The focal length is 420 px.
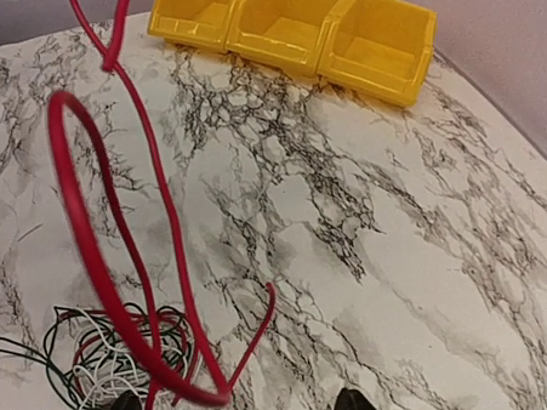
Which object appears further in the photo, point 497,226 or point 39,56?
point 39,56

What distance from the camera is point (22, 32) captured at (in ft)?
2.008

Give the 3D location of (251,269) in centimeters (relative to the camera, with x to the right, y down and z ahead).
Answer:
(-1.7, 5.2, 33.3)

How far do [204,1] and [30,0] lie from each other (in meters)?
0.311

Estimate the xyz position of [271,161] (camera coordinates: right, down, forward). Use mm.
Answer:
(-2, -42, 412)

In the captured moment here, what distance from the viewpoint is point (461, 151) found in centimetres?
44.8

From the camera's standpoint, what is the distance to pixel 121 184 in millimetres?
379

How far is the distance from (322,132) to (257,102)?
0.278ft

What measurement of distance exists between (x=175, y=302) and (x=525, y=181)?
40.0 cm

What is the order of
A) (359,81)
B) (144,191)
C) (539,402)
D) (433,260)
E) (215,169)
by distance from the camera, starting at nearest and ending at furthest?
(539,402), (433,260), (144,191), (215,169), (359,81)

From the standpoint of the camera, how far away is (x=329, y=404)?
0.268m

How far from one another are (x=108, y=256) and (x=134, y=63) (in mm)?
302

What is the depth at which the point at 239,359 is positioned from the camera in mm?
284

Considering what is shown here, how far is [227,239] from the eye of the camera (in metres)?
0.349

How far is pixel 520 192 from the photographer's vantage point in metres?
0.416

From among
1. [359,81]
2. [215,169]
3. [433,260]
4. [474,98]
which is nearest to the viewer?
[433,260]

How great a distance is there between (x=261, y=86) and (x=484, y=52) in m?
0.338

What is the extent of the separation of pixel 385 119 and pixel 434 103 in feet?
0.294

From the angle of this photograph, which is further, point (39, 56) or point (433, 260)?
point (39, 56)

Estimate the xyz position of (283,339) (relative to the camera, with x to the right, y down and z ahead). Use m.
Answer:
(0.008, 0.098, 0.297)

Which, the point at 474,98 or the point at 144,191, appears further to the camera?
the point at 474,98

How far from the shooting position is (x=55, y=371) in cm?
26.0

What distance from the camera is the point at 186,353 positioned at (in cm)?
27.5
